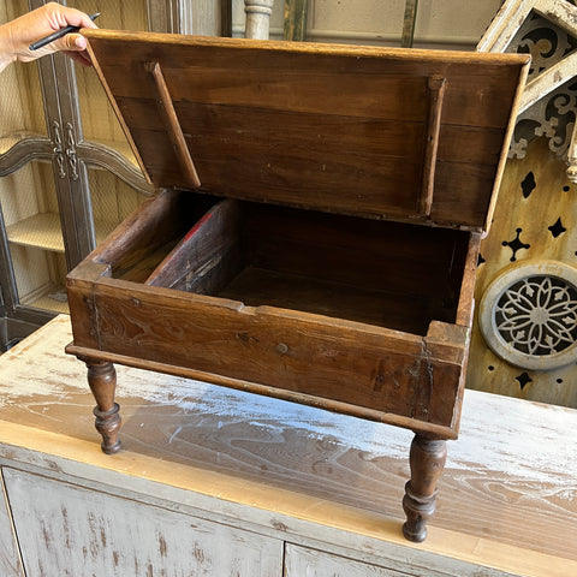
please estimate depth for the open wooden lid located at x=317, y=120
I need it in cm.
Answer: About 150.8 centimeters
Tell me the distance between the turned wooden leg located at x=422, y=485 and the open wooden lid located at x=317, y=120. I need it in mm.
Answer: About 636 millimeters
